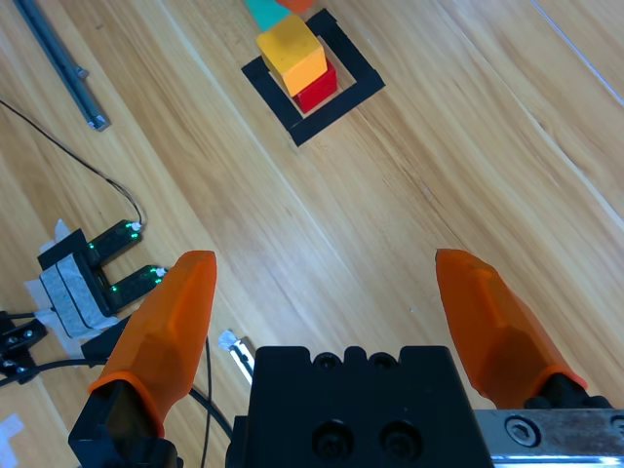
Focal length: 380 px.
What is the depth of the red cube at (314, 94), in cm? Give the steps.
Physical size ≈ 4.8 cm
Opposite edges: (301, 110), (335, 70)
Apparent size = sqrt((335 - 301)^2 + (110 - 70)^2) = 52 px
Depth = focal length * physical size / apparent size = 380 * 4.8 / 52 = 35.1 cm
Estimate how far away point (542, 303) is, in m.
0.330
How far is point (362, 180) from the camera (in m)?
0.358
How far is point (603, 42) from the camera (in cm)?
34.1
